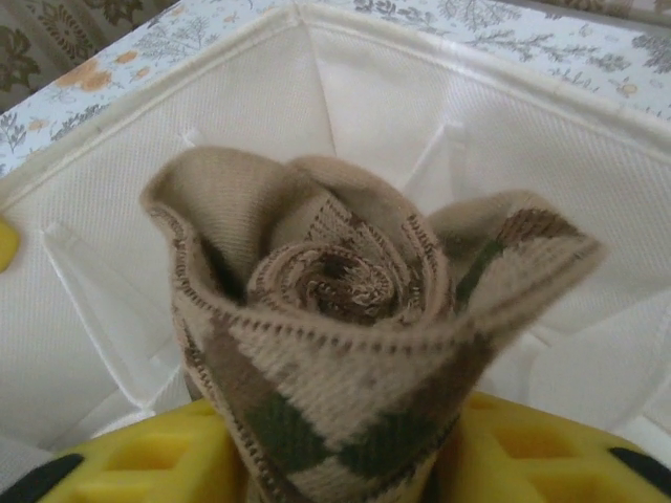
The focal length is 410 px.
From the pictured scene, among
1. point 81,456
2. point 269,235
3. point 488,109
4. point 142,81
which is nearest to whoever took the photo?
point 81,456

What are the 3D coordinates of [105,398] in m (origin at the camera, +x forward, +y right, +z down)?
(0.197, -0.114, 0.072)

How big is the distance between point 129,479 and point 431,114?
13.1cm

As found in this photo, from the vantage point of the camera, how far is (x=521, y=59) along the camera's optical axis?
27.3 centimetres

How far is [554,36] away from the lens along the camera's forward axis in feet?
0.91

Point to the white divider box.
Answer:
[94,314]

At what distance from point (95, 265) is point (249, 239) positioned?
10.1 centimetres

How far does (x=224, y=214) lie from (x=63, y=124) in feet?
1.20

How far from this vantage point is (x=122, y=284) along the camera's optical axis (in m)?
0.16

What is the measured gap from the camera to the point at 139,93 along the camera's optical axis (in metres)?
0.14

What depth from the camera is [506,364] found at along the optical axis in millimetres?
170

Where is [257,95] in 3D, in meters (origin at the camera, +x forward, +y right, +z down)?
(0.169, -0.034, -0.064)

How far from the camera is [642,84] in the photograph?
23.8cm

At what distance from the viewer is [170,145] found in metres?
0.15

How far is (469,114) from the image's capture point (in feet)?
0.42

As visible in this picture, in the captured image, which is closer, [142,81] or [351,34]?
[351,34]

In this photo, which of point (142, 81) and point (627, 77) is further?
point (142, 81)

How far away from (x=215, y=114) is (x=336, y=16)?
0.06 metres

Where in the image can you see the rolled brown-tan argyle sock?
(347, 314)
